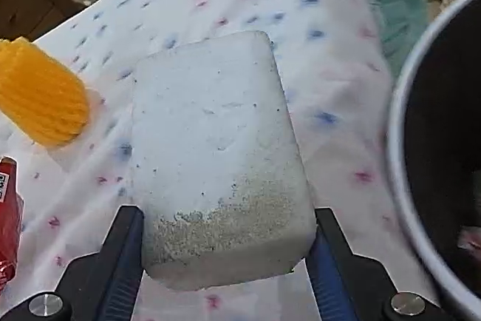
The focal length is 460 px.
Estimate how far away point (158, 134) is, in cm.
13.1
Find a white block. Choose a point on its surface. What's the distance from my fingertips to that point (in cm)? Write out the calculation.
Where the fingertips would meet: pixel (225, 226), depth ~ 12.9 cm
White block: pixel (222, 192), depth ~ 11.5 cm
Ahead = object depth - fingertip depth = 11.5 - 12.9 = -1.4 cm
Right of the fingertips ~ -0.1 cm
Down from the fingertips ~ -1.3 cm
Straight-line distance = sqrt(ahead**2 + right**2 + down**2) = sqrt((-1.4)**2 + (-0.1)**2 + (-1.3)**2) = 1.9 cm
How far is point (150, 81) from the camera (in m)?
0.15
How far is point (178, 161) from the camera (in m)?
0.12
